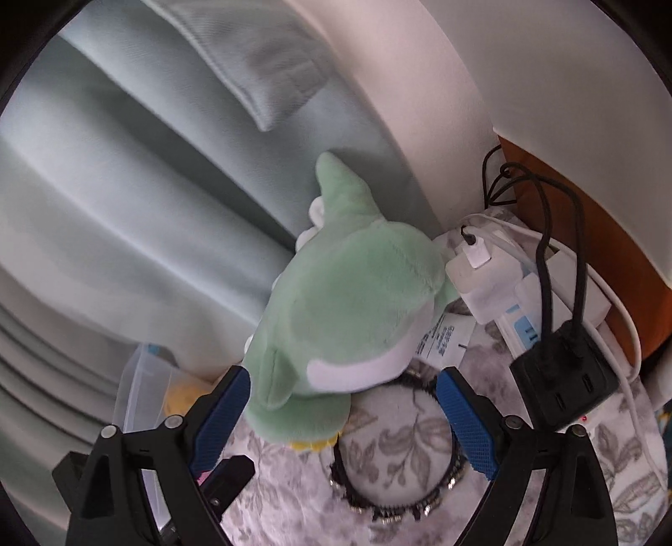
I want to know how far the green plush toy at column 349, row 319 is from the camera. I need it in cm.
10.9 centimeters
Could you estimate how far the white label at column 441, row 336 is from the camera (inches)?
7.6 inches
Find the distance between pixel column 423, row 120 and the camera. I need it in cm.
18.3 centimeters
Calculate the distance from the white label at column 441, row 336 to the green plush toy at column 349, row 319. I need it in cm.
11.7 centimeters
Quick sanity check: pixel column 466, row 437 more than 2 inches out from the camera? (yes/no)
yes
